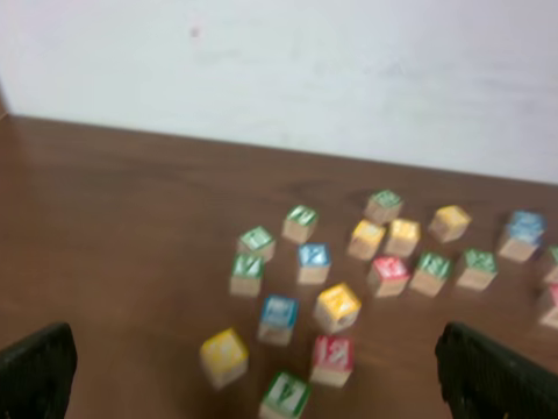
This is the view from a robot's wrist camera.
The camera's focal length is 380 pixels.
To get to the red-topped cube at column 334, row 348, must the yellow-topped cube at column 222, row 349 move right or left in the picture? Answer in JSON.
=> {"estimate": "right"}
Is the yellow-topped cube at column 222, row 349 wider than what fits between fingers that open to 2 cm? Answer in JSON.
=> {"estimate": true}
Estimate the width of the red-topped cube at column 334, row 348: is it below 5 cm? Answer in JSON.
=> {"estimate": true}
